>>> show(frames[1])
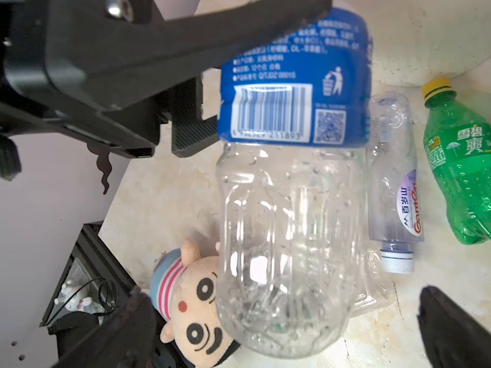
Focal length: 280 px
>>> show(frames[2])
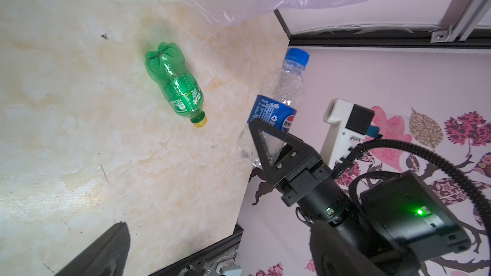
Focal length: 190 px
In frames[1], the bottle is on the right.
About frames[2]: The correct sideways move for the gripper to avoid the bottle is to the right.
